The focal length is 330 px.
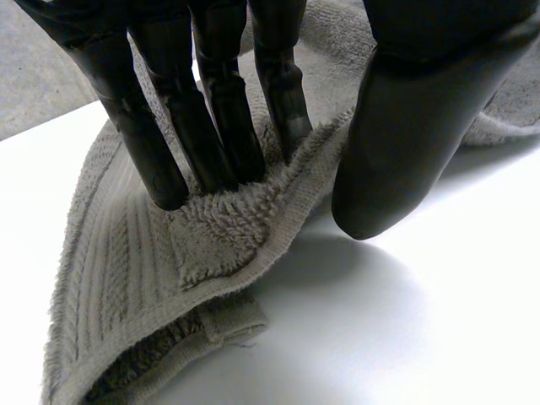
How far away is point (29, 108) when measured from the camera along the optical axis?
55.6 centimetres

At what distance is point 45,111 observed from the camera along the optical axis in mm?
574

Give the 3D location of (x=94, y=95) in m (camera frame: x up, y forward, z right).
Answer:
(0.208, 0.623, -0.335)

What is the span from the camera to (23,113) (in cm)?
55.2

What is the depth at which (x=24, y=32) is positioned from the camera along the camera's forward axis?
531 millimetres

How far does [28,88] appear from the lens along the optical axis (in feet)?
1.801

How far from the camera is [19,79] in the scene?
1.770 ft

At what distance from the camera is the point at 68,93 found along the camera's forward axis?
1.942 ft

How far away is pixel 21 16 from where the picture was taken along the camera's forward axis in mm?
524

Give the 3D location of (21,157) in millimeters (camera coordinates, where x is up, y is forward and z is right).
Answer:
(69, 469, -357)

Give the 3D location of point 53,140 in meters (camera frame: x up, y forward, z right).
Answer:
(0.099, 0.502, -0.332)

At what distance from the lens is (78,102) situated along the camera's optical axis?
606 millimetres
